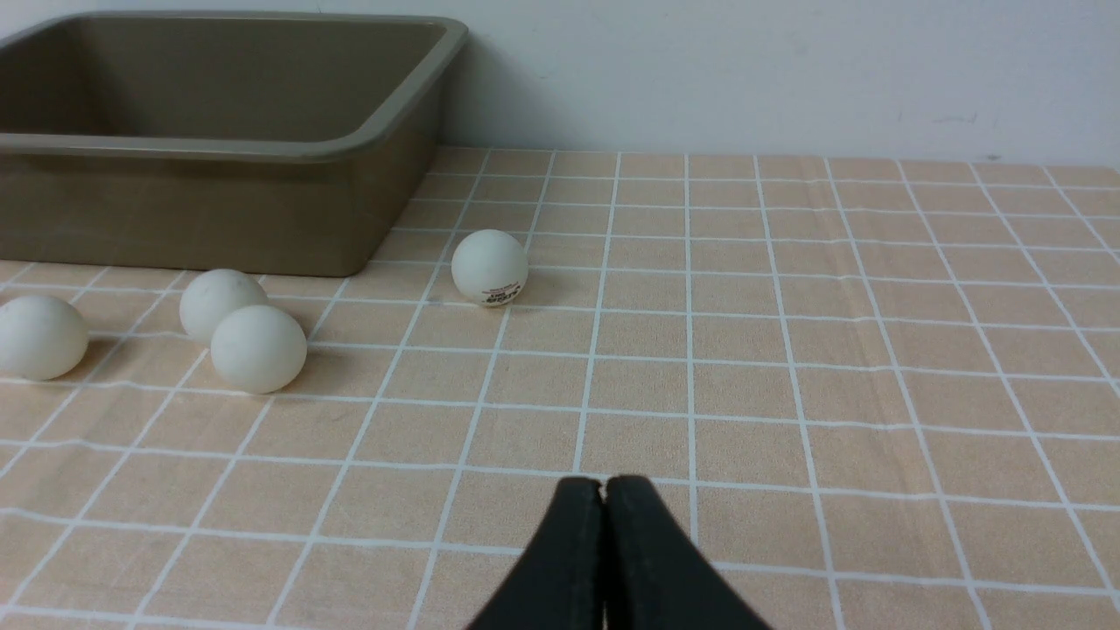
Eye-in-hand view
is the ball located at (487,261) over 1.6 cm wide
yes
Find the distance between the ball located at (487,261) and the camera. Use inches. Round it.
16 in
